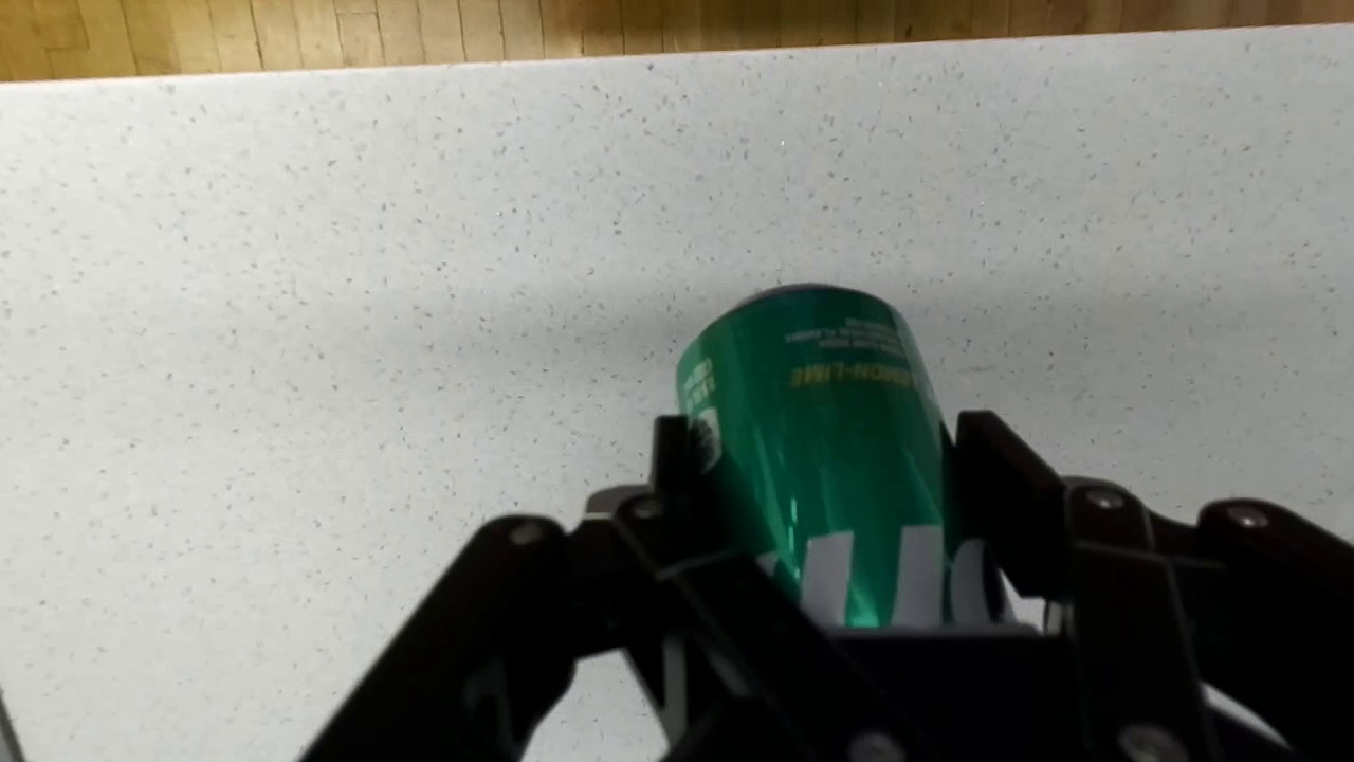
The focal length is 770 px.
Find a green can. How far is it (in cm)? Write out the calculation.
Position in the image: (810, 409)
Opposite edges: (716, 514), (947, 432)
Apparent size = sqrt((947 - 716)^2 + (514 - 432)^2) = 245 px
Real size: about 4.9 cm
Distance from the camera = focal length * real size / apparent size = 770 * 4.9 / 245 = 15.4 cm
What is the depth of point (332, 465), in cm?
39.6
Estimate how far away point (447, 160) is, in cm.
35.6
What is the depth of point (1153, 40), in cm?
36.0
